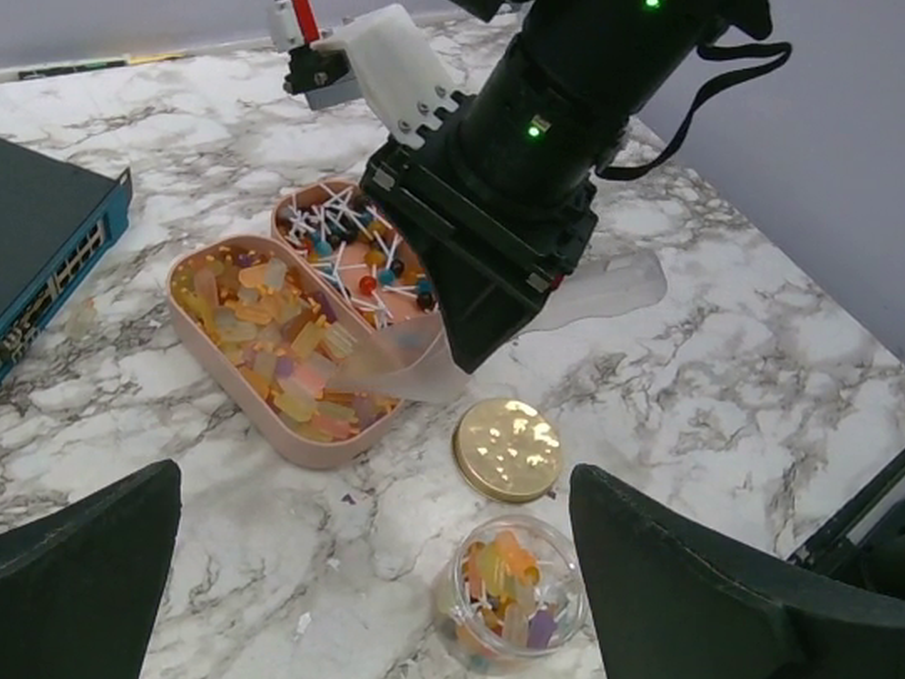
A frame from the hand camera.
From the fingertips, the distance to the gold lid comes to thirty-five centimetres.
